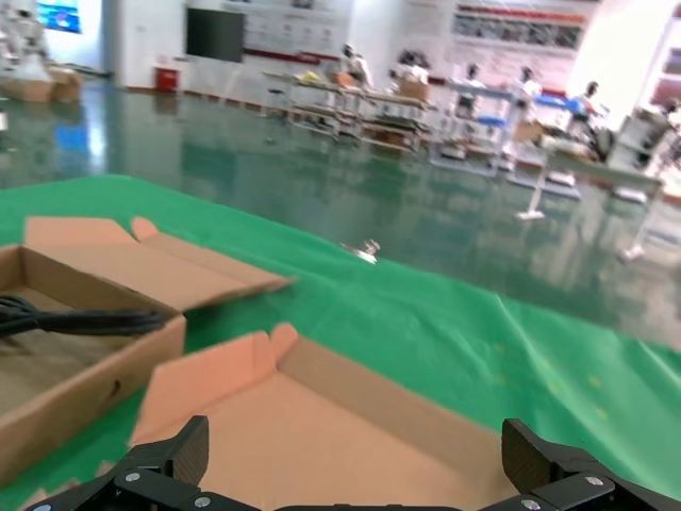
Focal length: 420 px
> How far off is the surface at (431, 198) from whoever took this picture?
3348mm
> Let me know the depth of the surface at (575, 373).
489mm
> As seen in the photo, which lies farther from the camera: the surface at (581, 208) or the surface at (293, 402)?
the surface at (581, 208)
